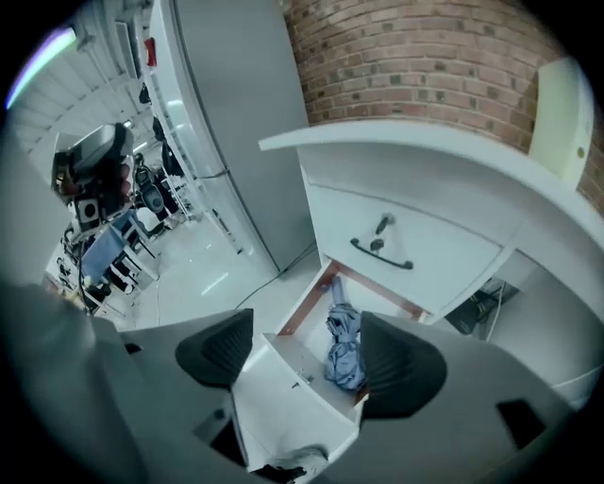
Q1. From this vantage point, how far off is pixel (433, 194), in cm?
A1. About 12.0 cm.

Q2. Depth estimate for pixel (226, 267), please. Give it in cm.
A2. About 112.3 cm.

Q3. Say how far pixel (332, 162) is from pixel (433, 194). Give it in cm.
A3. About 14.3 cm.

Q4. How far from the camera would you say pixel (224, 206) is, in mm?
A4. About 615 mm.

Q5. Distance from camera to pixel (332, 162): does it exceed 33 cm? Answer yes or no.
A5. No.

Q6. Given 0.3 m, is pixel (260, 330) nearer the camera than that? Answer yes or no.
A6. No.

